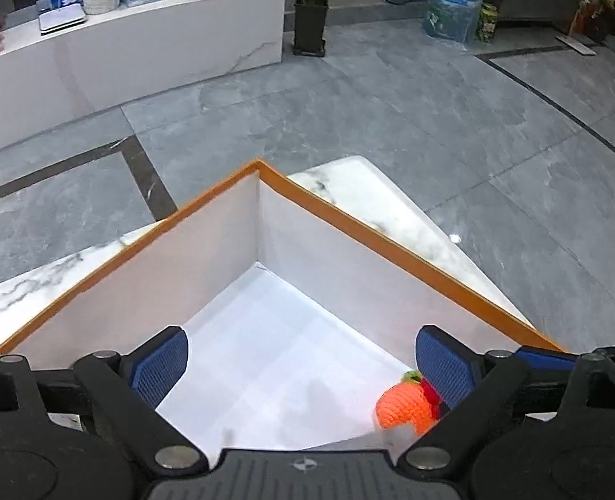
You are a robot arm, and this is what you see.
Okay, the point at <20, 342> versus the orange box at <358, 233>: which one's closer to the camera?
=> The point at <20, 342>.
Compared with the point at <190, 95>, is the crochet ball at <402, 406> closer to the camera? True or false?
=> True.
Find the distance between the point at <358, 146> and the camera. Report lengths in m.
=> Roughly 1.201 m.
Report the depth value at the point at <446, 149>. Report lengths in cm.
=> Roughly 124.1 cm.
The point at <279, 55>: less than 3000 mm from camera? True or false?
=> True.
